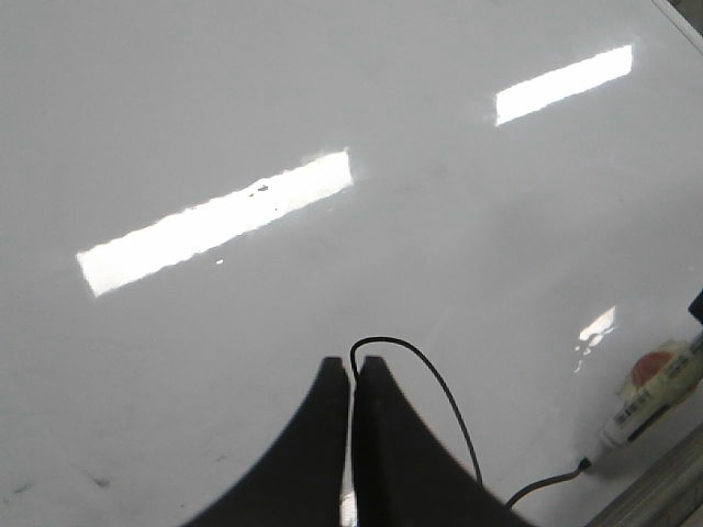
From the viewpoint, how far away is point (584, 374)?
32.5 cm

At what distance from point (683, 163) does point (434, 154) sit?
8.71 inches

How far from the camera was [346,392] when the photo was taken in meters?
0.10

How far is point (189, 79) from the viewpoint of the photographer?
0.34 m

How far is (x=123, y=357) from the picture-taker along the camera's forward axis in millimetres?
260

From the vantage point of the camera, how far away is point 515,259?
350 mm

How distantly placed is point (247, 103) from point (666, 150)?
33.5 centimetres

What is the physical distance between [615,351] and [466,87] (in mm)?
214

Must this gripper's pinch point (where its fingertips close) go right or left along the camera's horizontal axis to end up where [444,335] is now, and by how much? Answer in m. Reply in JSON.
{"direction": "right", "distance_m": 0.053}

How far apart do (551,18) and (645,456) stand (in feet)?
1.20

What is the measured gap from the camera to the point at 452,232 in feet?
1.14

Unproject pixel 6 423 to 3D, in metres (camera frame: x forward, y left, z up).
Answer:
(0.235, 0.149, -0.078)

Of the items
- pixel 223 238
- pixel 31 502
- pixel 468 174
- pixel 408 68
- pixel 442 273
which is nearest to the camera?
pixel 31 502

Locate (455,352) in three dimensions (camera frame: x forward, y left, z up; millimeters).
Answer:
(308, -59, -63)

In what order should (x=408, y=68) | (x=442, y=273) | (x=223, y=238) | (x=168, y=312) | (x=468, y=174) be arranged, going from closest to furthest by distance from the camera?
1. (x=168, y=312)
2. (x=223, y=238)
3. (x=442, y=273)
4. (x=468, y=174)
5. (x=408, y=68)

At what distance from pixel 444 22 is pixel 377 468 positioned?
42.7cm

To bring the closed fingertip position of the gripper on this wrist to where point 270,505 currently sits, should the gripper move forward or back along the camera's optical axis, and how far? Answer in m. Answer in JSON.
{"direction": "back", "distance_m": 0.053}

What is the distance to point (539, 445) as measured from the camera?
297 millimetres

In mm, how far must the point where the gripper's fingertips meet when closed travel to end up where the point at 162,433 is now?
168

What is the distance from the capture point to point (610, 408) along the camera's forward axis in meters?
0.32

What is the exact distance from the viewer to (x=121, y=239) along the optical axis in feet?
0.94

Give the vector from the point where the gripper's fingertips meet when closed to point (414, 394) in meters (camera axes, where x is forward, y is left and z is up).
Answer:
(0.175, -0.034, -0.049)

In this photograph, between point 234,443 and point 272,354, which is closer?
point 234,443

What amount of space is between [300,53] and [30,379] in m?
0.26

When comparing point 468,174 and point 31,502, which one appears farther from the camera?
point 468,174

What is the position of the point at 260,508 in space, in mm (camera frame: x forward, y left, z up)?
(63, 10, -31)

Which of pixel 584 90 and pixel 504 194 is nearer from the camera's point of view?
pixel 504 194
